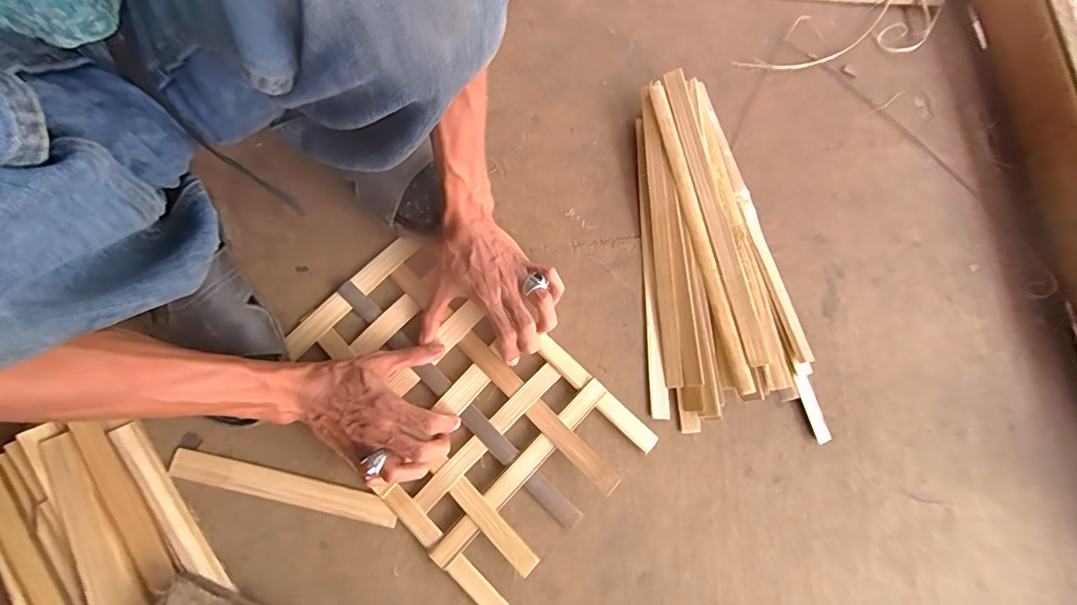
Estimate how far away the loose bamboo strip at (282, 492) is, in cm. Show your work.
Edge pixels: (170, 463), (396, 517)
Real size ~ 22.8 cm
Size in the image = sqrt((396 - 170)**2 + (517 - 463)**2) = 232 px
Focal length ~ 470 px
Depth = focal length * real size / size in the image = 470 * 22.8 / 232 = 46.2 cm
